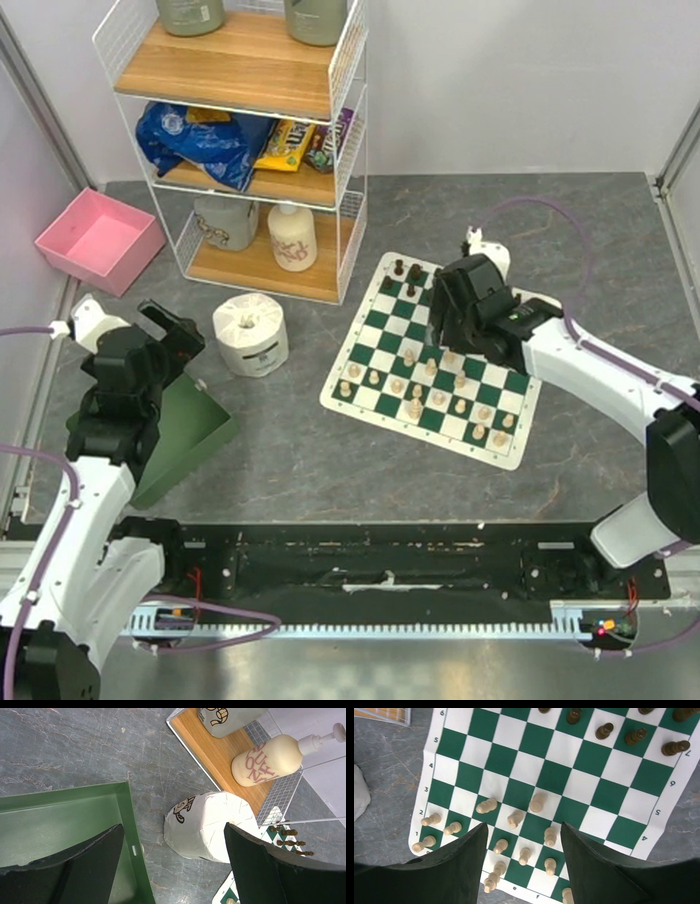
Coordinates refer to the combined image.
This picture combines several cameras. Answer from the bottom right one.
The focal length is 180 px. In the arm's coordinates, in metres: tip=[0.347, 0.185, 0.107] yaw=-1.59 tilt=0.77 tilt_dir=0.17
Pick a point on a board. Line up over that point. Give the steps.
Board: at (609, 796)
Spot straight below the gripper: (536, 810)
Gap right in the picture ≈ 0.093 m
Gap up in the picture ≈ 0.020 m
Picture right, in the arm's axes = (cos(yaw), sin(yaw)) = (cos(-1.59), sin(-1.59)) = (-0.019, -1.000)
Picture up, in the arm's axes = (-sin(yaw), cos(yaw)) = (1.000, -0.019)
Move = gap right × picture right + gap up × picture up = 0.093 × (-0.019, -1.000) + 0.020 × (1.000, -0.019) = (0.018, -0.093) m
Goal = tip + move = (0.347, 0.185) + (0.018, -0.093) = (0.365, 0.092) m
Length of the move = √(0.018² + (-0.093)²) = 0.095 m
Lined up before the move (within 0.02 m)? 0.095 ≥ 0.02, so no
